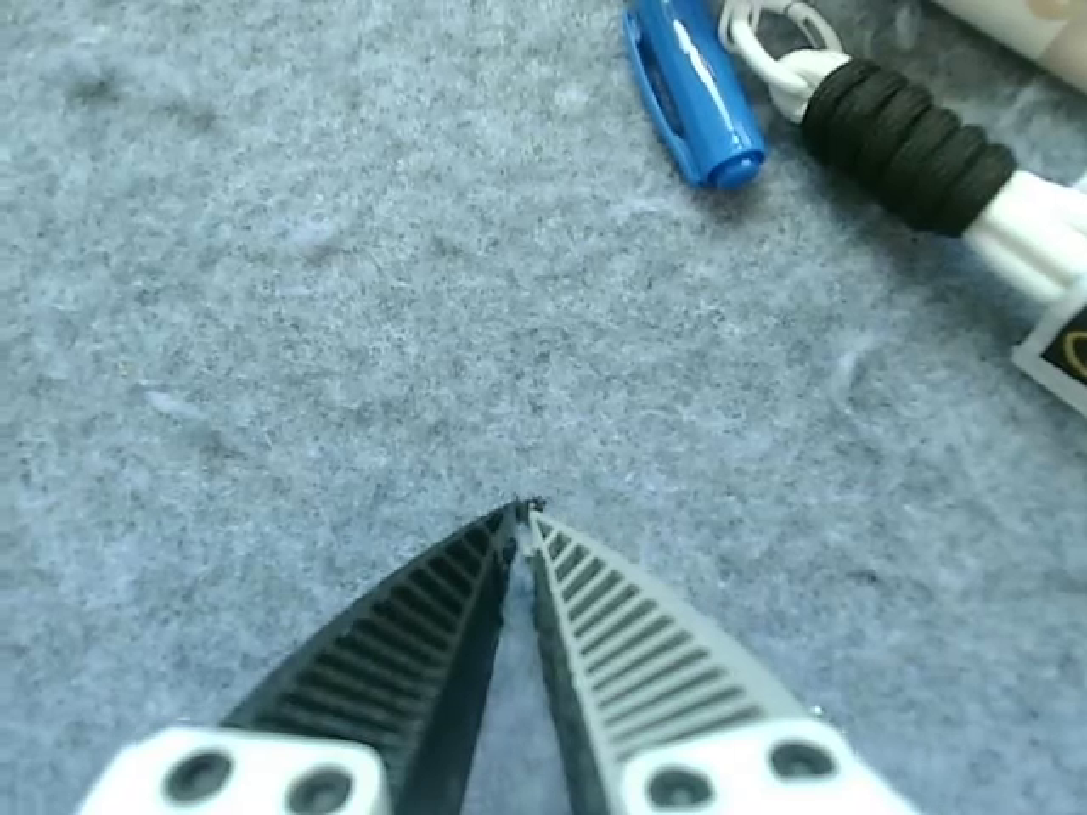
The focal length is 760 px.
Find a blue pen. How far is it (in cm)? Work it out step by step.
Location: (685, 75)
Edges: (649, 109), (734, 74)
Size in pixels = √((734 - 649)² + (109 - 74)²) = 92 px
Actual size ≈ 1.6 cm
Depth = focal length × actual size / size in pixels = 760 × 1.6 / 92 = 13.2 cm
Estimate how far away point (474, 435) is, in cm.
14.4
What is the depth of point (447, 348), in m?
0.147
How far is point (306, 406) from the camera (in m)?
0.151
